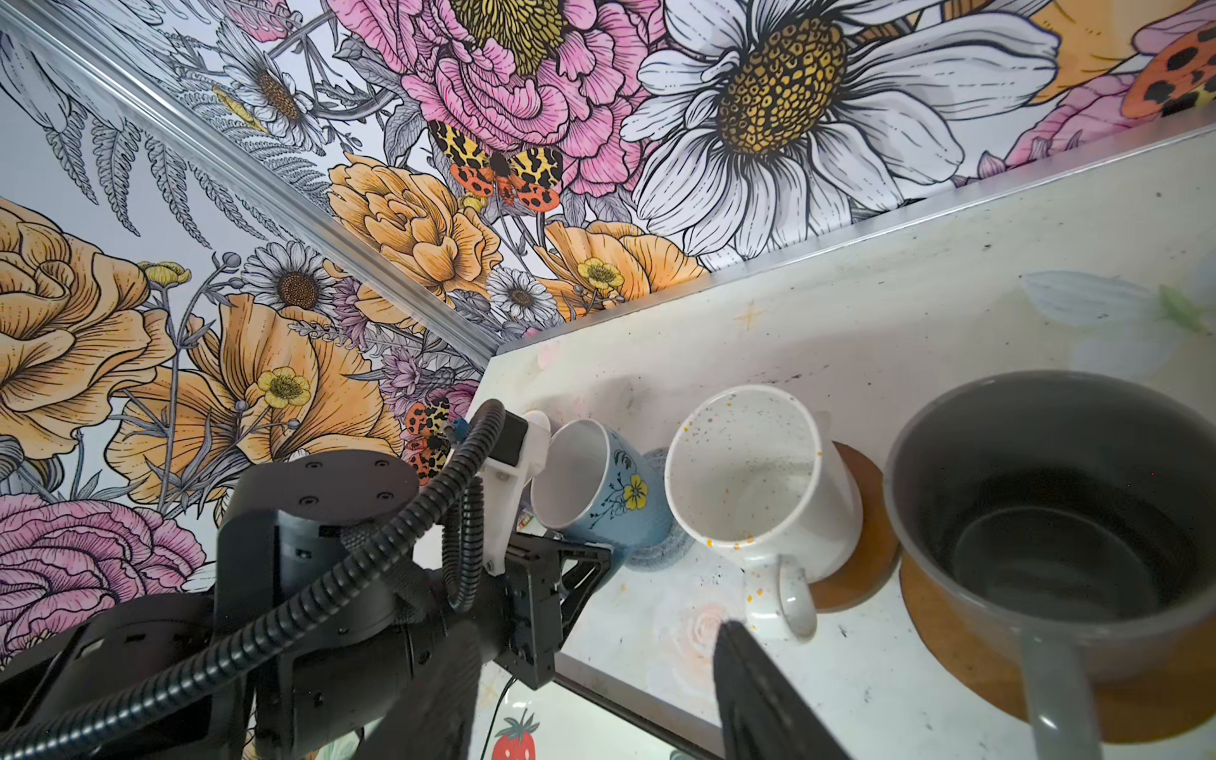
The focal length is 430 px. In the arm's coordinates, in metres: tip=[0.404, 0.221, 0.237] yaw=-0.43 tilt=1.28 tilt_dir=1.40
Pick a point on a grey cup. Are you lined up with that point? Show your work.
Grey cup: at (1053, 513)
Spot straight below the gripper: (873, 730)
Error right in the image ≈ 0.114 m
Error up in the image ≈ 0.070 m
Image right, in the arm's axes = (cos(yaw), sin(yaw)) = (cos(-0.43), sin(-0.43)) = (0.909, -0.417)
Image up, in the arm's axes = (-sin(yaw), cos(yaw)) = (0.417, 0.909)
Move = error right · image right + error up · image up = 0.114 · (0.909, -0.417) + 0.070 · (0.417, 0.909) = (0.133, 0.016) m
Target = tip + move = (0.404, 0.221) + (0.133, 0.016) = (0.537, 0.237) m
Distance to move = √(0.133² + 0.016²) = 0.134 m
Lined up (within 0.02 m)? 0.134 ≥ 0.02, so no
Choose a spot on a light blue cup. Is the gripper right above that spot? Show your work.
Light blue cup: at (612, 506)
Spot straight below the gripper: (873, 730)
Error right in the image ≈ -0.094 m
Error up in the image ≈ 0.118 m
Image right, in the arm's axes = (cos(yaw), sin(yaw)) = (cos(-0.43), sin(-0.43)) = (0.909, -0.417)
Image up, in the arm's axes = (-sin(yaw), cos(yaw)) = (0.417, 0.909)
Move = error right · image right + error up · image up = -0.094 · (0.909, -0.417) + 0.118 · (0.417, 0.909) = (-0.036, 0.146) m
Target = tip + move = (0.404, 0.221) + (-0.036, 0.146) = (0.368, 0.367) m
Distance to move = √((-0.036)² + 0.146²) = 0.150 m
Lined up (within 0.02 m)? 0.150 ≥ 0.02, so no
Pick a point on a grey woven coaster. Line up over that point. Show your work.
Grey woven coaster: at (660, 547)
Spot straight below the gripper: (873, 730)
Error right in the image ≈ -0.114 m
Error up in the image ≈ 0.124 m
Image right, in the arm's axes = (cos(yaw), sin(yaw)) = (cos(-0.43), sin(-0.43)) = (0.909, -0.417)
Image up, in the arm's axes = (-sin(yaw), cos(yaw)) = (0.417, 0.909)
Move = error right · image right + error up · image up = -0.114 · (0.909, -0.417) + 0.124 · (0.417, 0.909) = (-0.052, 0.160) m
Target = tip + move = (0.404, 0.221) + (-0.052, 0.160) = (0.352, 0.381) m
Distance to move = √((-0.052)² + 0.160²) = 0.168 m
Lined up to begin with (within 0.02 m)? 0.168 ≥ 0.02, so no
